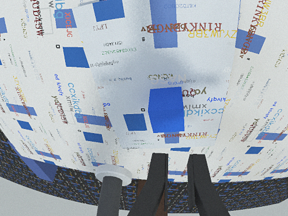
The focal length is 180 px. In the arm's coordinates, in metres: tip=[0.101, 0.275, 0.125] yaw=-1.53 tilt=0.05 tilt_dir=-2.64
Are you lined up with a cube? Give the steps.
Cube: at (166, 110)
Going straight down, the gripper lands at: (173, 72)
Gap right in the picture ≈ -0.007 m
Gap up in the picture ≈ -0.021 m
Picture right, in the arm's axes = (cos(yaw), sin(yaw)) = (cos(-1.53), sin(-1.53)) = (0.041, -0.999)
Picture up, in the arm's axes = (-sin(yaw), cos(yaw)) = (0.999, 0.041)
Move = gap right × picture right + gap up × picture up = -0.007 × (0.041, -0.999) + (-0.021) × (0.999, 0.041) = (-0.021, 0.006) m
Target = tip + move = (0.101, 0.275) + (-0.021, 0.006) = (0.080, 0.281) m
Distance to move = √((-0.021)² + 0.006²) = 0.022 m
Lined up (within 0.02 m)? 0.022 ≥ 0.02, so no
